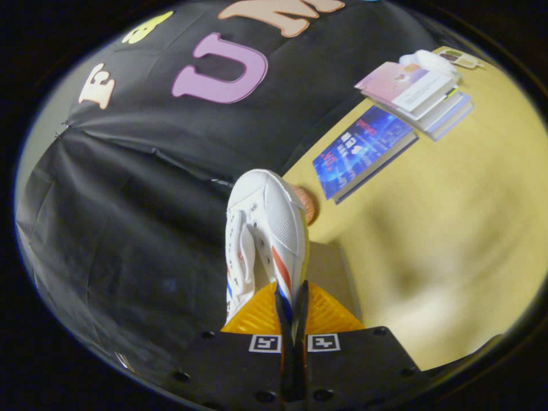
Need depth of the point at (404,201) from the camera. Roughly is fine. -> About 11 inches.
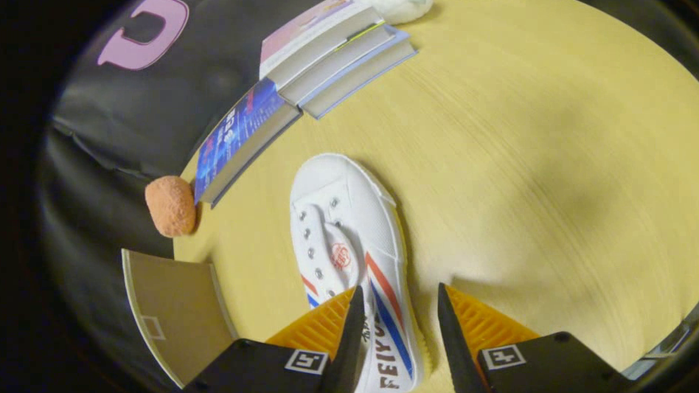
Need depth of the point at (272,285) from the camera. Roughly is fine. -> About 10 inches.
